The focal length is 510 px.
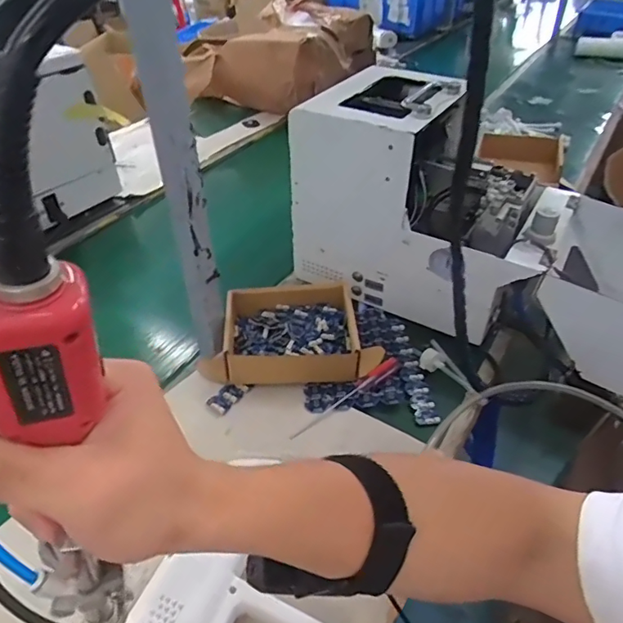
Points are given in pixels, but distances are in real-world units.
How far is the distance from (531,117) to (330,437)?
1.311m

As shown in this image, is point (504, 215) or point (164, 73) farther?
point (504, 215)

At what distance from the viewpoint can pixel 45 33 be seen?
0.136 metres

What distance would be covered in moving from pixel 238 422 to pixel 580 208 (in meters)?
0.545

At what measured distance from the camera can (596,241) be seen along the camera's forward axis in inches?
28.51

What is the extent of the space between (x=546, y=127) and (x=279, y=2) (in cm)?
84.1

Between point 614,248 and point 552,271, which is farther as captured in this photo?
point 614,248

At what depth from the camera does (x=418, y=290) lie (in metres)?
0.688

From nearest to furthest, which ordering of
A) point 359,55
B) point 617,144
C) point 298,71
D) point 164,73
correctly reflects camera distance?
point 164,73
point 298,71
point 359,55
point 617,144

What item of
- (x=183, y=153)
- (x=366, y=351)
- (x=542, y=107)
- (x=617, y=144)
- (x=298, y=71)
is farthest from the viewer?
(x=617, y=144)

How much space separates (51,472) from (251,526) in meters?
0.100

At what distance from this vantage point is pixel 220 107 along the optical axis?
4.743ft

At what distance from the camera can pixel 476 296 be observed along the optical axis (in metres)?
0.646

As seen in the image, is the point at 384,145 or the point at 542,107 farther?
the point at 542,107

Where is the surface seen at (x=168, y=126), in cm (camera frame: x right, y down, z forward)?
(-13.6, -17.6, 48.3)

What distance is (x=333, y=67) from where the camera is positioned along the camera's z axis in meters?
1.255

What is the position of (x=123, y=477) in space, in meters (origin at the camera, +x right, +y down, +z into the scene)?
(-0.074, 0.065, 0.201)

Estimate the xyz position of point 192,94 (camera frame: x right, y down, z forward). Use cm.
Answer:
(-31.6, -57.7, 135.1)

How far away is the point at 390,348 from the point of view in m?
0.682

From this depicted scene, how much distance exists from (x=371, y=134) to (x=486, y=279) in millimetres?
222

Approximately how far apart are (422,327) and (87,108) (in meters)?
0.681

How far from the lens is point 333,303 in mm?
713

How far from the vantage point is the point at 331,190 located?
2.186 feet
